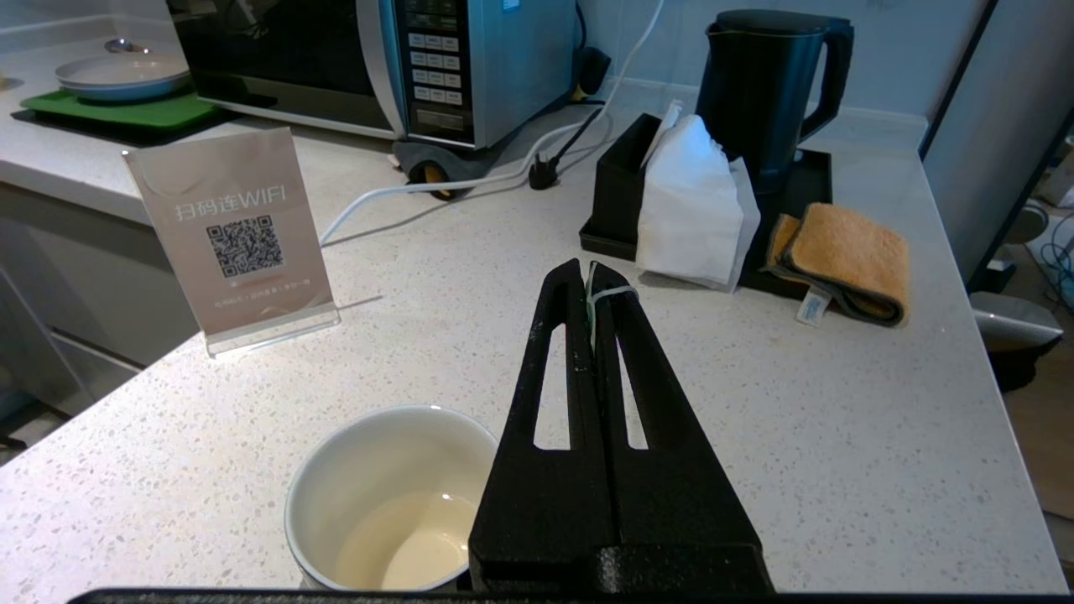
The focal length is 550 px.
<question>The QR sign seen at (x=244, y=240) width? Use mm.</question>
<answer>43 mm.</answer>
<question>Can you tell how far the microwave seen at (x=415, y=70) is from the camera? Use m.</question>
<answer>0.630 m.</answer>
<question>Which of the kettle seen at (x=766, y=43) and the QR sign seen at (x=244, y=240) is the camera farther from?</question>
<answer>The kettle.</answer>
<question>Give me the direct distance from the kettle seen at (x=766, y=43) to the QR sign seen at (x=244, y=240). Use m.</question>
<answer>0.521 m.</answer>
